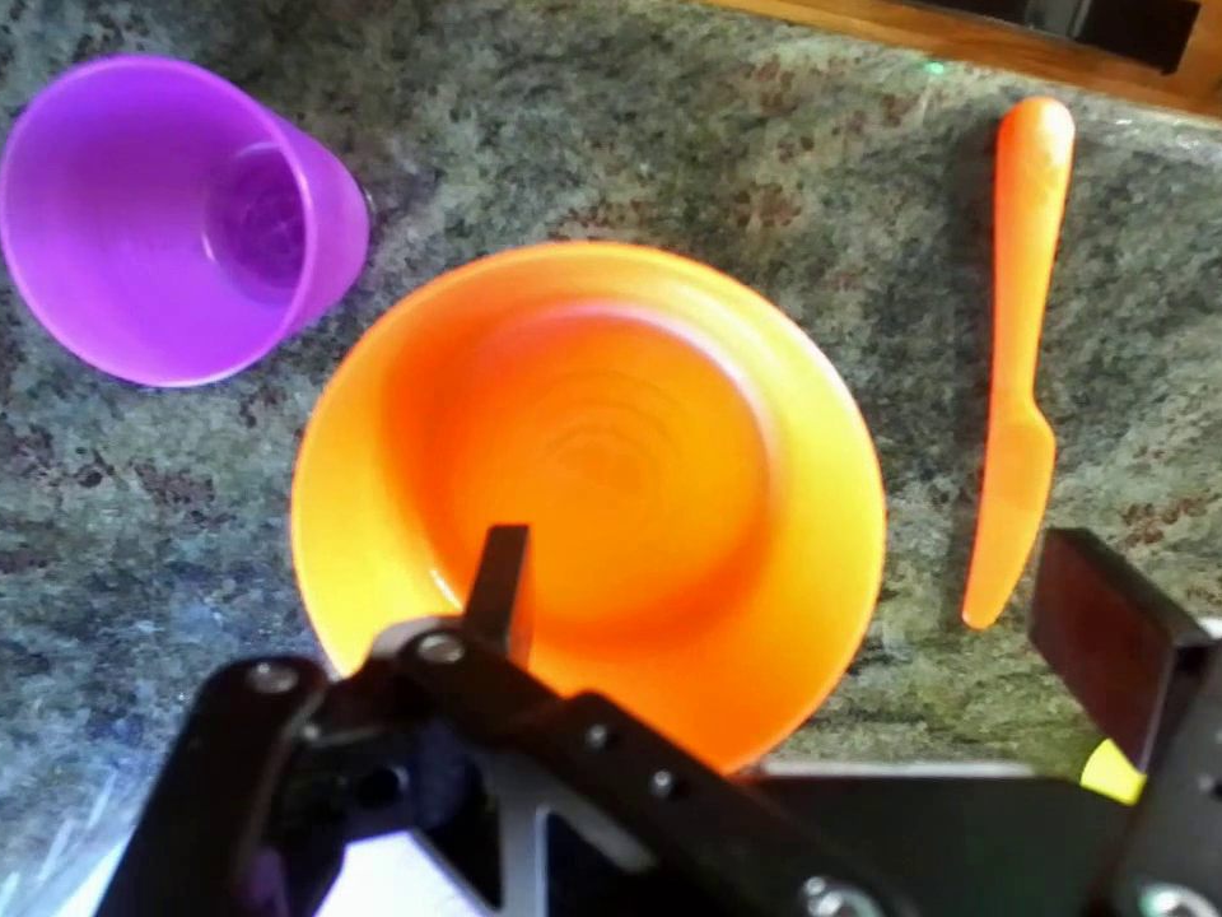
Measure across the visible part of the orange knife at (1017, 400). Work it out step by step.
Physical size ~ 16.6 cm
Endpoints: (1002, 610), (1041, 98)
Size in the image = sqrt((1041 - 1002)**2 + (610 - 98)**2) = 513 px
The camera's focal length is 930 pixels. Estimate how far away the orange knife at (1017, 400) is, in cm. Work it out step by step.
Distance = focal length * physical size / size in the image = 930 * 16.6 / 513 = 30.1 cm
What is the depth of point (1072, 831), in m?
0.087
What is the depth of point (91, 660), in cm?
34.5
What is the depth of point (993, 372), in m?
0.304
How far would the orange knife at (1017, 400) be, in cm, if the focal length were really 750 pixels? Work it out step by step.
Distance = focal length * physical size / size in the image = 750 * 16.6 / 513 = 24.3 cm
